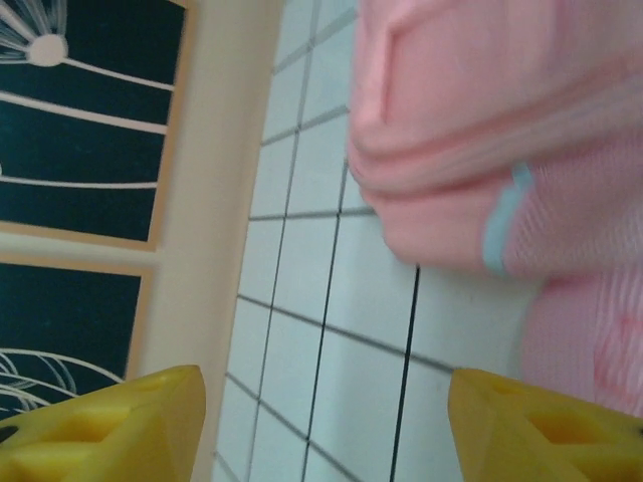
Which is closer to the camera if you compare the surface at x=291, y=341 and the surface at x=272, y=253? surface at x=291, y=341
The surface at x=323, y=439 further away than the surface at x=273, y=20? no
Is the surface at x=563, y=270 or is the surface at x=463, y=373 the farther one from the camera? surface at x=563, y=270
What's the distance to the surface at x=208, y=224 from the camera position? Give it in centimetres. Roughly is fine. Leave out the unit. 53
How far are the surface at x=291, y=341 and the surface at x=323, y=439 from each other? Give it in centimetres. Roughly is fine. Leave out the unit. 9
